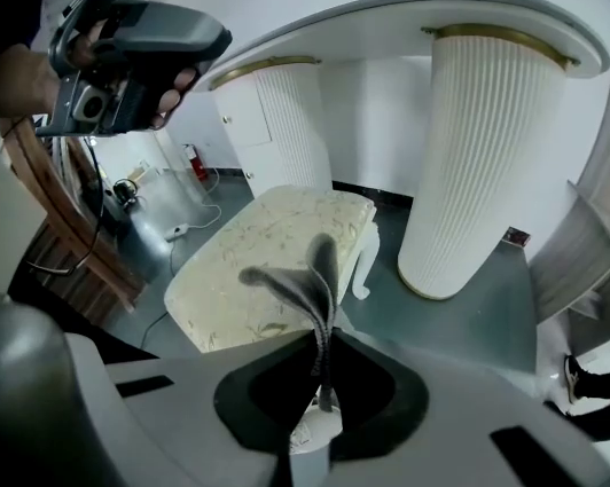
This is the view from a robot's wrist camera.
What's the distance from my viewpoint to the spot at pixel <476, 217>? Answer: 0.290 m
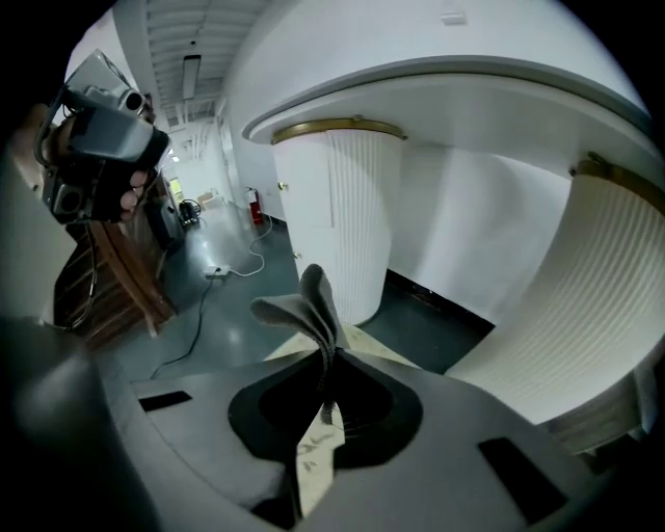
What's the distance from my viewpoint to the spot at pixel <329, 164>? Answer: 0.319 m
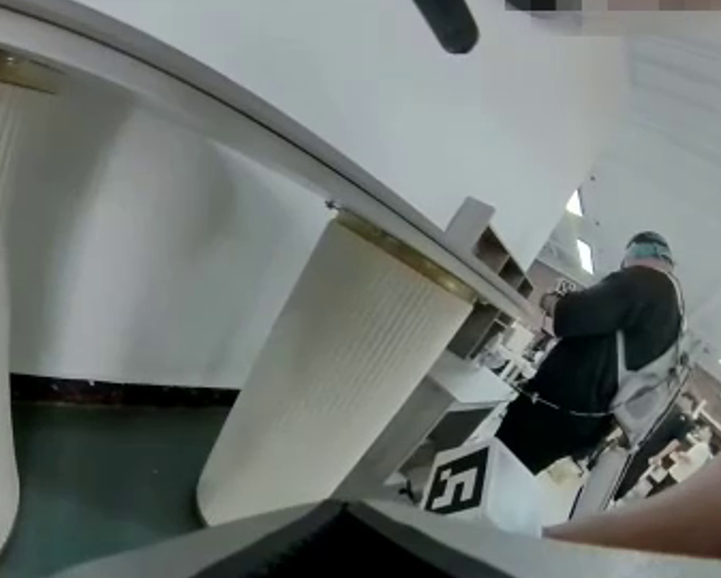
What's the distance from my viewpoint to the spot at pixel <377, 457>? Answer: 1.207 m
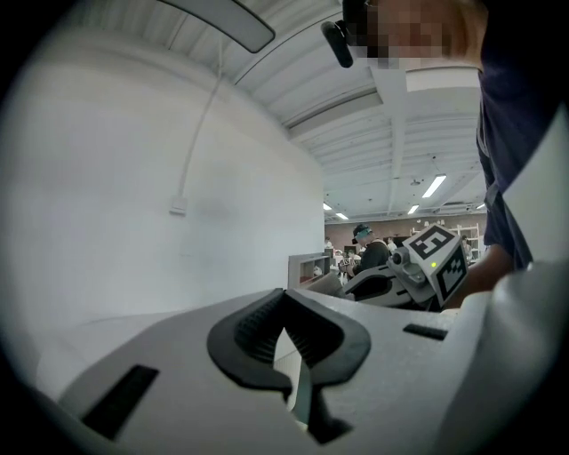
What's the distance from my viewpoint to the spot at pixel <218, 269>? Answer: 0.772 m
